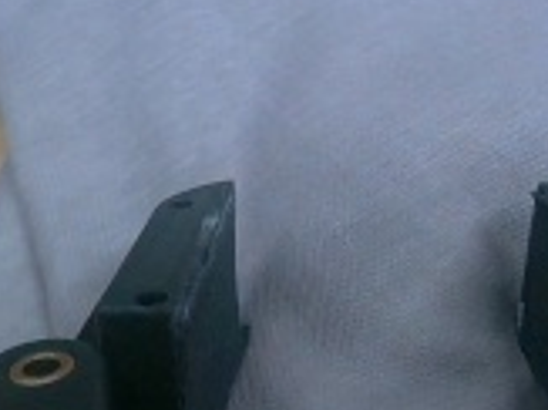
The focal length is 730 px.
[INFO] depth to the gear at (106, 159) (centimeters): can't see any gear
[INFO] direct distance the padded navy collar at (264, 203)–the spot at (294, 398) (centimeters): not in view
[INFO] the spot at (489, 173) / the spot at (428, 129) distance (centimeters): 1
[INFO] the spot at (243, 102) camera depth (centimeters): 12
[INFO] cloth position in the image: (411, 52)
